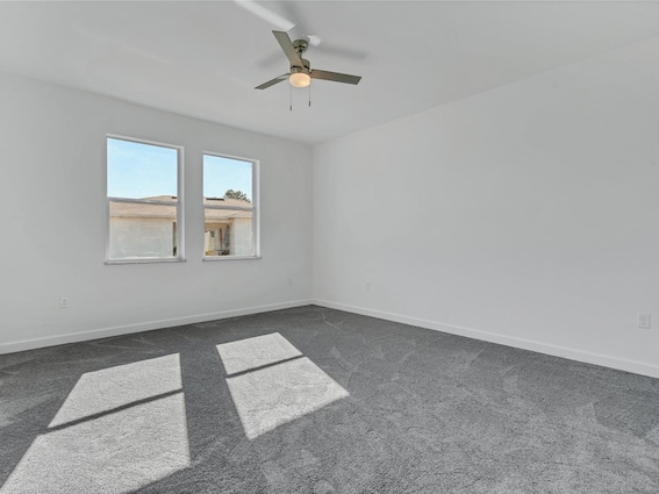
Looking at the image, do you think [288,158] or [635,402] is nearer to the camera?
[635,402]

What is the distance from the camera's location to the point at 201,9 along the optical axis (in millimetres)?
2563

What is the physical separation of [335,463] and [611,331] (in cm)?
281

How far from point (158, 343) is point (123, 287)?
90 cm

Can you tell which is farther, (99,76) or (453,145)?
(453,145)

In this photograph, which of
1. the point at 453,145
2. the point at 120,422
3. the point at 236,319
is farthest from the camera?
the point at 236,319

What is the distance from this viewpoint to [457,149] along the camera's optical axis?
4234 mm

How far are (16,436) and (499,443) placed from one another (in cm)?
273

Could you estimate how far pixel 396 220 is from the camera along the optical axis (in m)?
4.92

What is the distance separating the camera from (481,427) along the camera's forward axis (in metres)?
2.15

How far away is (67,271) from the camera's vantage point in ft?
12.7

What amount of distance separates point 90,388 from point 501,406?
2981 mm

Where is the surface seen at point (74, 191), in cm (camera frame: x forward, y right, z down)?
(392, -278, -61)

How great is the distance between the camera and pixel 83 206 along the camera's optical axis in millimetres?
3969

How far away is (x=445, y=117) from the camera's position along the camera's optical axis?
14.2ft

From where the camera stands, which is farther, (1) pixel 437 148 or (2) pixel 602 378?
(1) pixel 437 148

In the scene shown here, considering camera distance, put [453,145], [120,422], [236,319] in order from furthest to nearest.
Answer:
[236,319]
[453,145]
[120,422]

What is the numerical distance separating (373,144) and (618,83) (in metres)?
2.83

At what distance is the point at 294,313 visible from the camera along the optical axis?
545 centimetres

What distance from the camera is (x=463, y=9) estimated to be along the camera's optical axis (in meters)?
2.56

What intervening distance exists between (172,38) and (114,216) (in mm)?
2250

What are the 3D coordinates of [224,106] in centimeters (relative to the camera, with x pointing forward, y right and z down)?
(435, -127, -171)

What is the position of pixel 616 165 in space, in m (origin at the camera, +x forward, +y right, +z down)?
(3.11, 2.50, -0.71)
